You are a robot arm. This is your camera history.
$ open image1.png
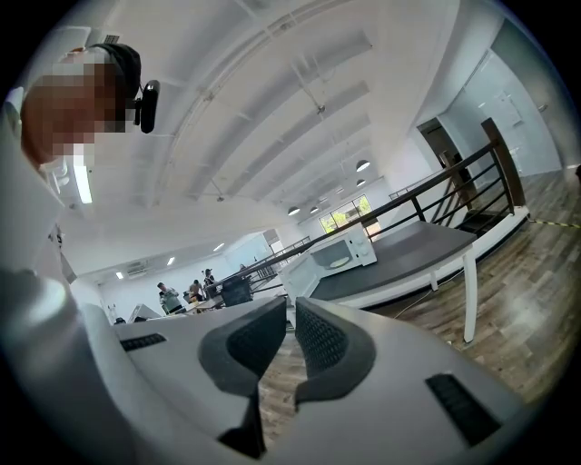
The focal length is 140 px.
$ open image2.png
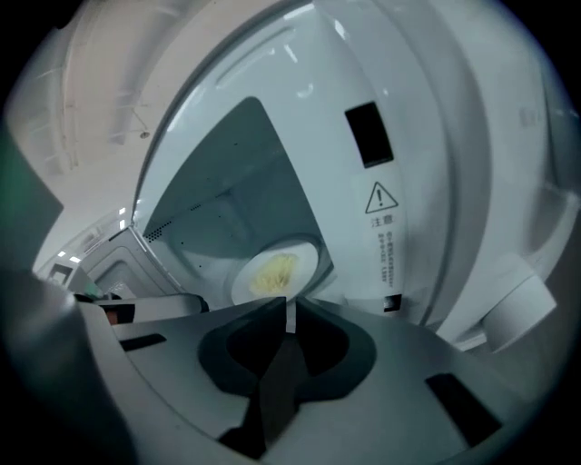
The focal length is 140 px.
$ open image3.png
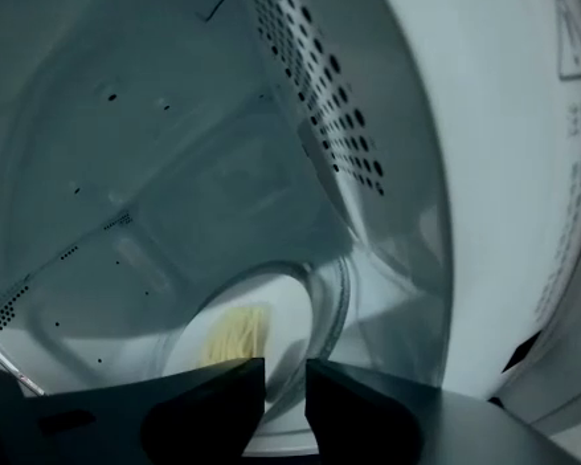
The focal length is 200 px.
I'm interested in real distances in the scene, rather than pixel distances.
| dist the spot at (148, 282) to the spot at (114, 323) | 0.3 ft |
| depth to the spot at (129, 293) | 0.8 ft |
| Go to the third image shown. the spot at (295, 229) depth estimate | 0.9 ft |
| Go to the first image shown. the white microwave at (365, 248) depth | 2.7 ft |
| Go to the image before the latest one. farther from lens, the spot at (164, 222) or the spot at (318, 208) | The spot at (164, 222) |
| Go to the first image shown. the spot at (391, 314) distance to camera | 3.5 ft |
